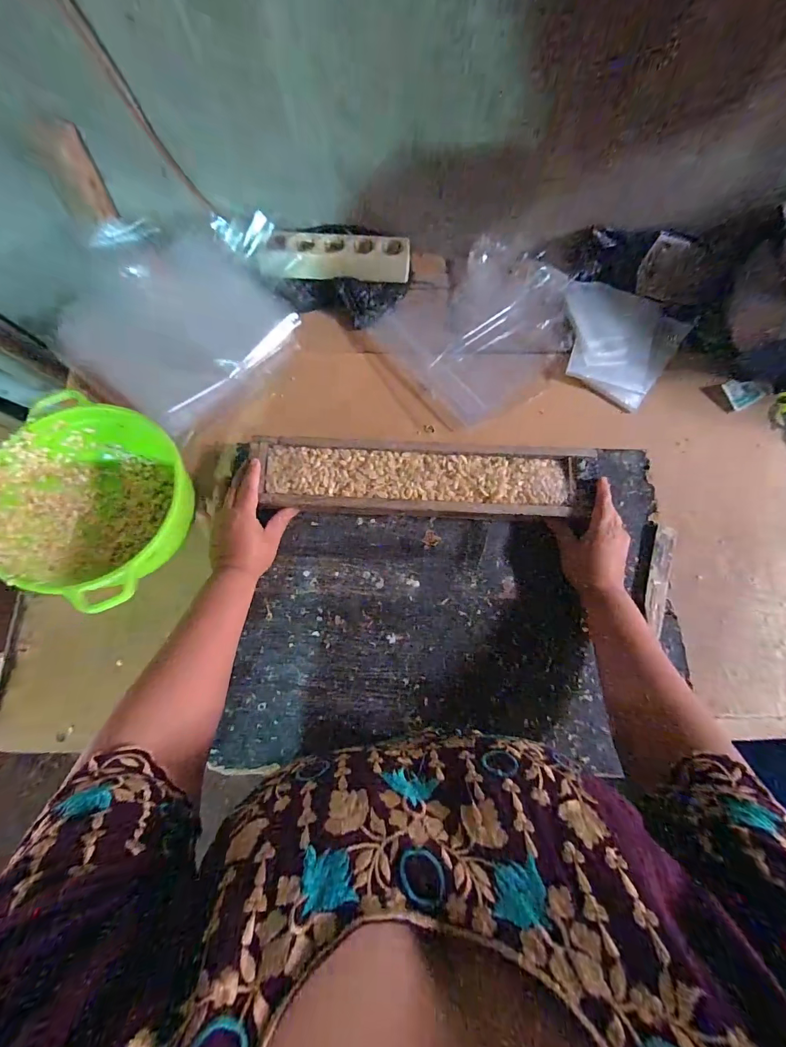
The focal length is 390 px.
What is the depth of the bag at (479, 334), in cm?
60.5
